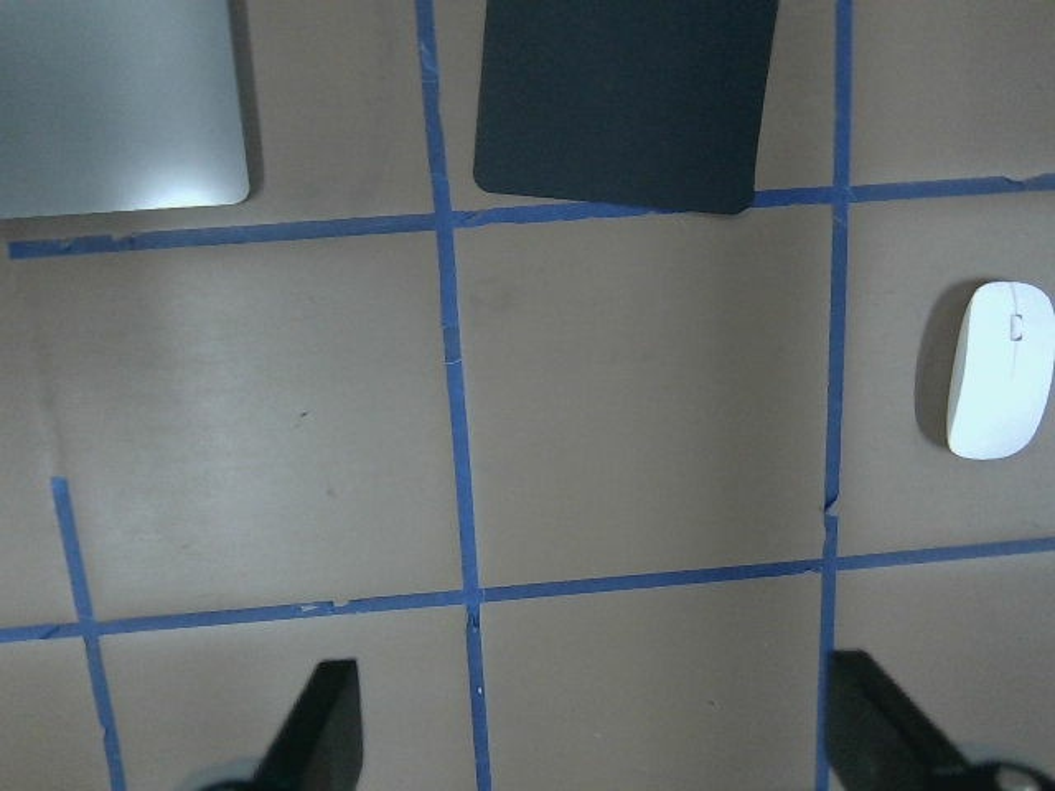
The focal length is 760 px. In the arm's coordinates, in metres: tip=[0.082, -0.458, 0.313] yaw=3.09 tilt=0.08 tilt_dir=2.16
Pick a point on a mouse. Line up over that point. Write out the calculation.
Mouse: pixel (1006, 346)
Where the gripper would land: (528, 410)
Offset right in the picture ~ 0.290 m
Offset up in the picture ~ 0.035 m
Picture right, in the arm's axes = (cos(yaw), sin(yaw)) = (cos(3.09), sin(3.09)) = (-0.999, 0.052)
Picture up, in the arm's axes = (-sin(yaw), cos(yaw)) = (-0.052, -0.999)
Move = offset right * picture right + offset up * picture up = 0.290 * (-0.999, 0.052) + 0.035 * (-0.052, -0.999) = (-0.292, -0.020) m
Goal = tip + move = (0.082, -0.458) + (-0.292, -0.020) = (-0.210, -0.478) m
Distance to move = sqrt((-0.292)**2 + (-0.020)**2) = 0.293 m
Lined up before moving (within 0.02 m)? 0.293 >= 0.02, so no
